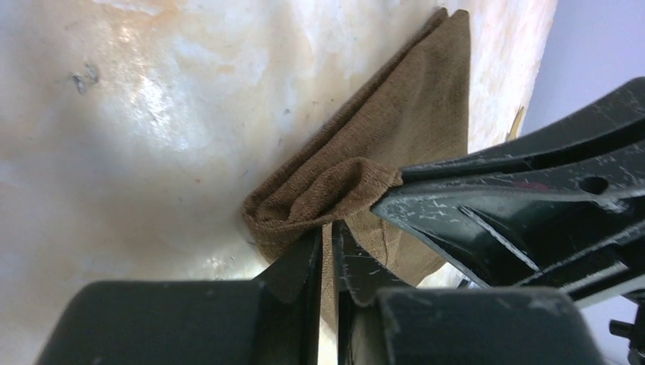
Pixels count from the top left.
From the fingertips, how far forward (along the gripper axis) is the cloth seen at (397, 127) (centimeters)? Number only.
5.8
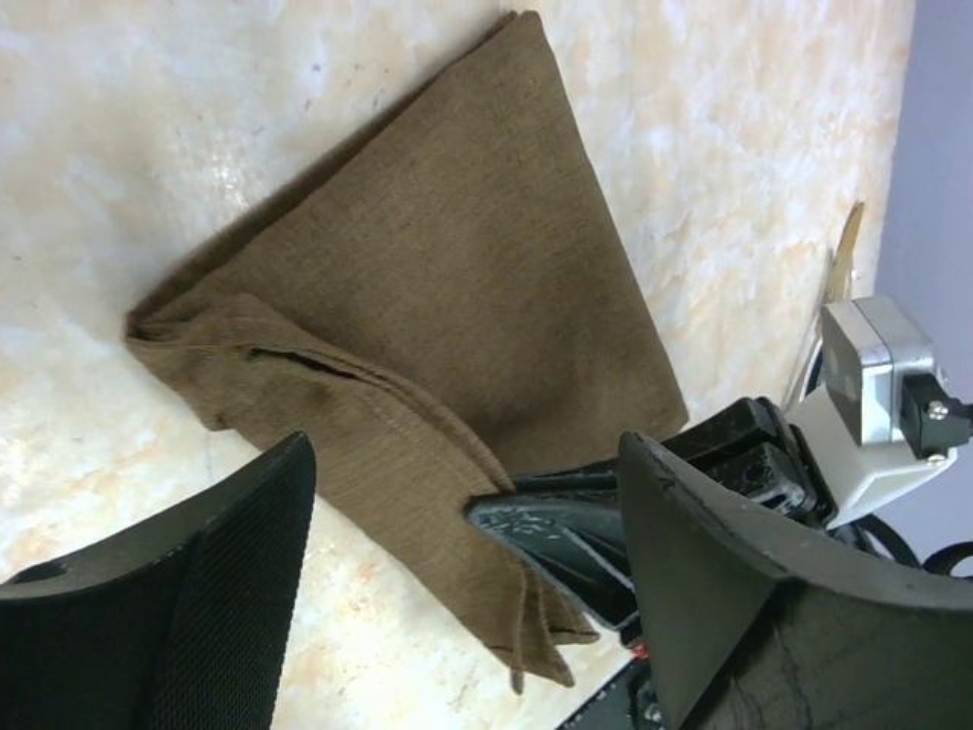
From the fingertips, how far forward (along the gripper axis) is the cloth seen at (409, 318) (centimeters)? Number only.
10.4
